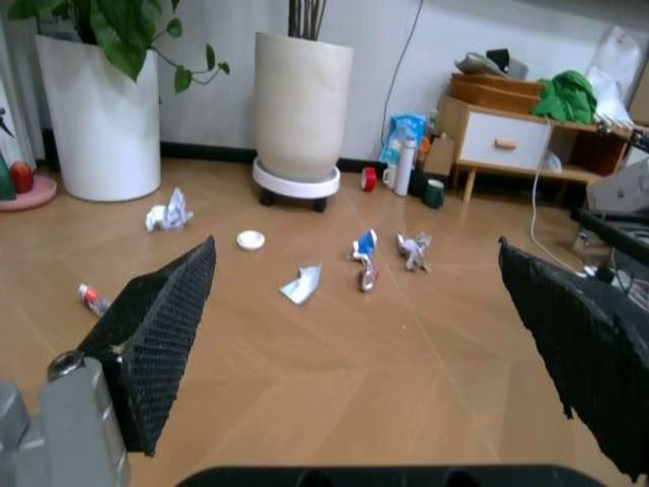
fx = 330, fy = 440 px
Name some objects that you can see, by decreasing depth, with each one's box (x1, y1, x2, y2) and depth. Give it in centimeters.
- green cloth: [532, 70, 597, 124]; 174.1 cm
- red tape roll: [361, 166, 377, 192]; 167.0 cm
- white bottle: [393, 138, 417, 196]; 166.6 cm
- wooden cabinet: [436, 96, 625, 203]; 166.4 cm
- white plant pot: [254, 32, 353, 182]; 121.3 cm
- crumpled plastic wrapper: [396, 232, 432, 273]; 115.1 cm
- crumpled plastic wrapper: [351, 228, 377, 261]; 114.6 cm
- white plant pot: [37, 36, 160, 201]; 112.9 cm
- crumpled plastic wrapper: [145, 188, 194, 232]; 112.9 cm
- white round lid: [236, 230, 265, 251]; 111.6 cm
- crumpled plastic wrapper: [358, 259, 378, 292]; 100.4 cm
- crumpled plastic wrapper: [280, 264, 321, 305]; 94.5 cm
- crumpled plastic wrapper: [77, 283, 112, 317]; 77.1 cm

